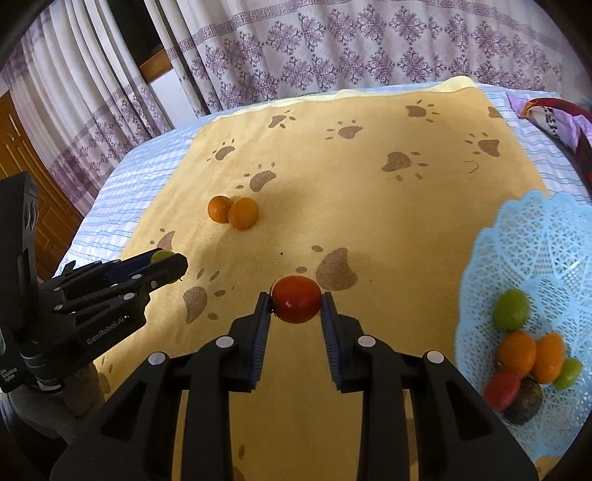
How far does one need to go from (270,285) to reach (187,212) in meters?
0.197

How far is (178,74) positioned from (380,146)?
0.788 meters

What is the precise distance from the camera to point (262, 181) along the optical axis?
314mm

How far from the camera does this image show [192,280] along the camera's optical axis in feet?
0.824

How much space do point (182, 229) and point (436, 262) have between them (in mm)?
318

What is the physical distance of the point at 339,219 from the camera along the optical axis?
0.235m

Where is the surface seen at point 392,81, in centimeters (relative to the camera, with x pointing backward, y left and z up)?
(-58.1, -34.0, 55.6)

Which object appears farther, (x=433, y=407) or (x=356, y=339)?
(x=356, y=339)

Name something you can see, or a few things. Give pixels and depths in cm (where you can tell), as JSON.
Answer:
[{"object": "pale blue basket", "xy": [537, 259]}, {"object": "red tomato", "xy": [297, 304], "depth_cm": 11.2}]

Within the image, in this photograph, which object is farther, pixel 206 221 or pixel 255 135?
pixel 255 135

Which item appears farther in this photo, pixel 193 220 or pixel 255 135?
pixel 255 135

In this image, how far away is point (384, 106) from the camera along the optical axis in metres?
0.333

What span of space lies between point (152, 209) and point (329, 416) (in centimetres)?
42.3

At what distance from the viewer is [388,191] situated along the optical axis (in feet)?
0.759

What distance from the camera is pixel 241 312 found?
0.687ft

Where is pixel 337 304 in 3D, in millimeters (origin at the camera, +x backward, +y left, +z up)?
(-184, -37, -52)

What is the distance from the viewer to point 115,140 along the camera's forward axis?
2.856 ft

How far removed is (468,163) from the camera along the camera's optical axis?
0.211 m
